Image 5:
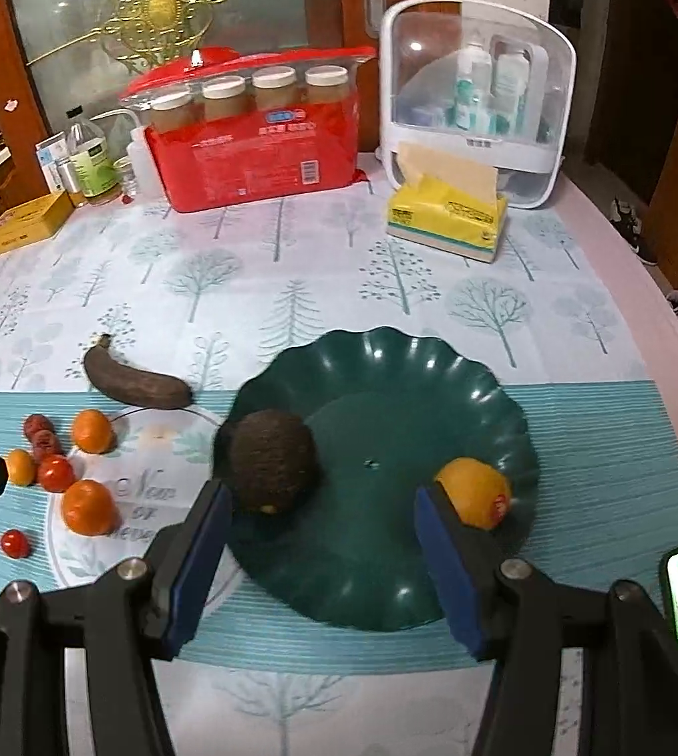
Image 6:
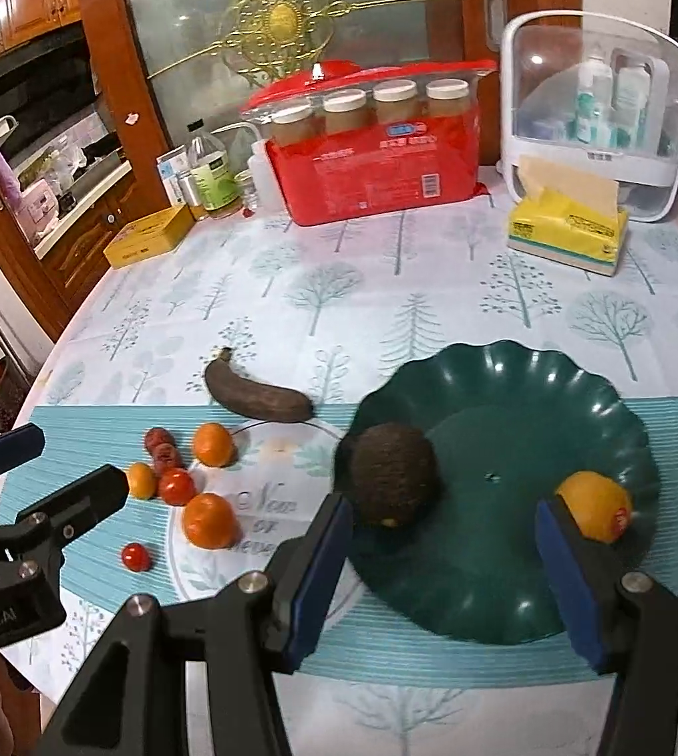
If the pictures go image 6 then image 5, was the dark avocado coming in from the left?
No.
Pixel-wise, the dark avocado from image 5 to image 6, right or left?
Right.
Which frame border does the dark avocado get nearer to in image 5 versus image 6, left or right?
Left.
